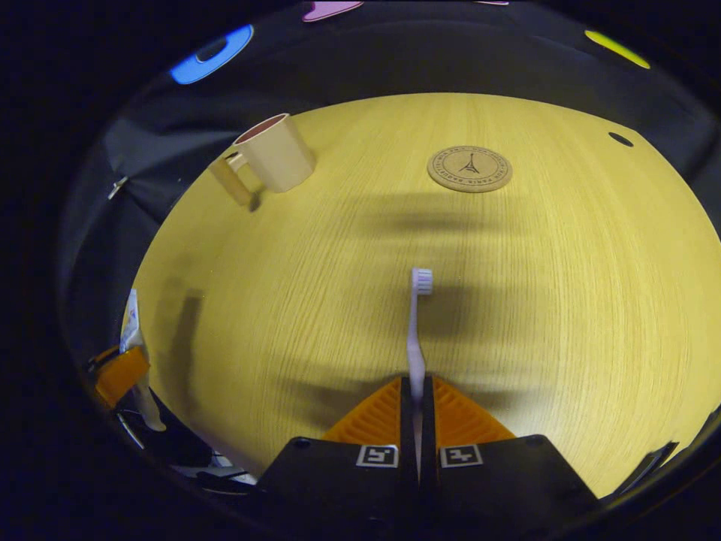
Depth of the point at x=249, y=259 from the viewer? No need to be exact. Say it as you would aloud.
Twenty-five centimetres.
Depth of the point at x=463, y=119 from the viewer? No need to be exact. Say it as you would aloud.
Twenty-eight centimetres.
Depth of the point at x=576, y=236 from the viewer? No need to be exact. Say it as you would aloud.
Fourteen centimetres.
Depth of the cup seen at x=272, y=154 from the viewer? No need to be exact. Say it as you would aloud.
Twenty-four centimetres.
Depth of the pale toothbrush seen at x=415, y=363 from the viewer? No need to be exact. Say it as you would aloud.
Fourteen centimetres.
